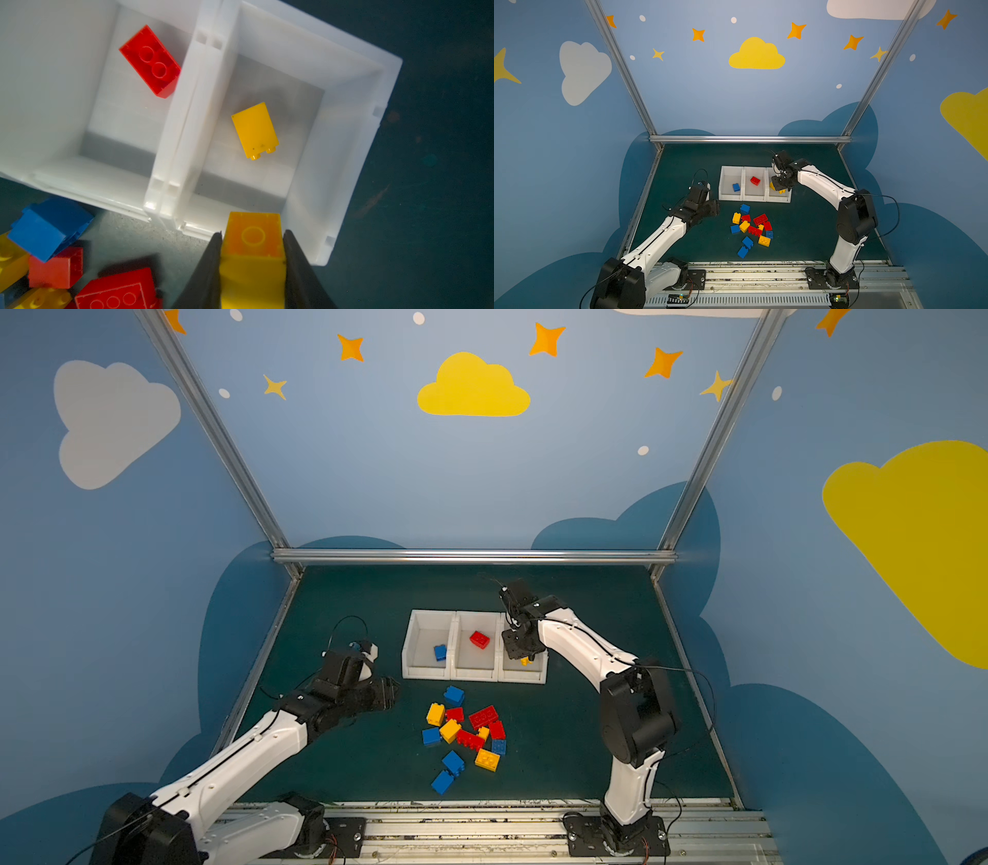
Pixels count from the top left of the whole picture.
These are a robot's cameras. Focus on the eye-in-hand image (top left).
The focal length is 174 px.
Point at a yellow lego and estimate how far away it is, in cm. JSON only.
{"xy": [255, 130], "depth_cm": 15.8}
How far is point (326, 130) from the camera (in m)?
0.163
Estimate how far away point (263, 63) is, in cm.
18.1
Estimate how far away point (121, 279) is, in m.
0.180
